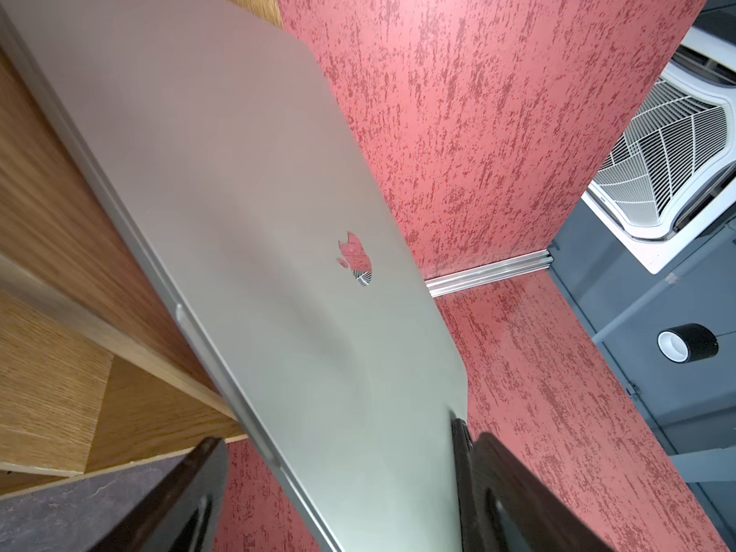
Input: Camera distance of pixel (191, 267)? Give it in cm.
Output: approximately 8.7 centimeters
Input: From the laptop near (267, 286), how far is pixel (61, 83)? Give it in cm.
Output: approximately 7.6 centimeters
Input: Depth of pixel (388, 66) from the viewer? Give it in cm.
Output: approximately 38.1 centimeters
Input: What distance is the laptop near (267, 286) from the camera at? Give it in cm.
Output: approximately 11.2 centimeters
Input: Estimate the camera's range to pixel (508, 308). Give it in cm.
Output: approximately 81.6 centimeters
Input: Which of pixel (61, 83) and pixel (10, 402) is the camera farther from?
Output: pixel (10, 402)
